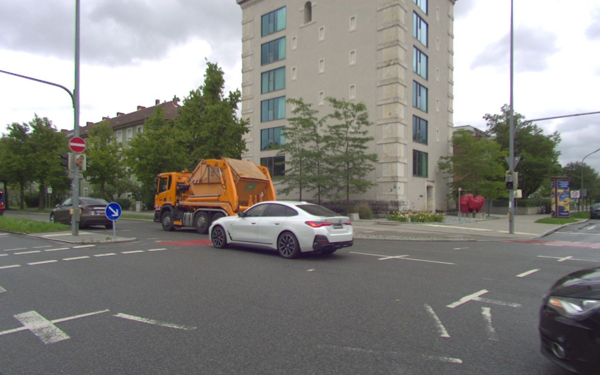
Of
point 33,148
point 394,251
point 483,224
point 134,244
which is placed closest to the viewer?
point 394,251

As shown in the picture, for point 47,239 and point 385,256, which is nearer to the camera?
point 385,256

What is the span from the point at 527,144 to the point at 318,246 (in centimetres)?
4955

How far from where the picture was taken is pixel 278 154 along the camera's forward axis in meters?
36.8

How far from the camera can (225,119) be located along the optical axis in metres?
24.4

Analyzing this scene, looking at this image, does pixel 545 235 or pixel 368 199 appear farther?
pixel 368 199

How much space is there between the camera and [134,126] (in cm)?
5725

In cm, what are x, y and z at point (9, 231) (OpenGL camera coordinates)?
(-1287, -188, -1681)

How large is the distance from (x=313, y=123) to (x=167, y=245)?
1860 cm

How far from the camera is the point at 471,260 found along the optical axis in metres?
9.79

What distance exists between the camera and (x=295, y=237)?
935cm

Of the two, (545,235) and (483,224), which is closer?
(545,235)

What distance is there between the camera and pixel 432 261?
31.2 feet

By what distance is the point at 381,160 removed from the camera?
29.7 meters

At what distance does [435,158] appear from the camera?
115 feet

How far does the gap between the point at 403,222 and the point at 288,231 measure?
55.1 ft

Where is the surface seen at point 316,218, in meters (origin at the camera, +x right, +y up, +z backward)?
(0.39, -0.73, -9.10)

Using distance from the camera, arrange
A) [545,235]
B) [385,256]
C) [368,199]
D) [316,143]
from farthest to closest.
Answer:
[316,143], [368,199], [545,235], [385,256]

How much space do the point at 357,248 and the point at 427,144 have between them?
27.6 meters

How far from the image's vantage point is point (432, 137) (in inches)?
1368

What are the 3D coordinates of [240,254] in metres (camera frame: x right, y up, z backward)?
(-1.62, -1.78, -10.42)

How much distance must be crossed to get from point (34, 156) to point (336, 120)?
3804 centimetres

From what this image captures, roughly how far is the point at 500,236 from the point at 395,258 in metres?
11.1
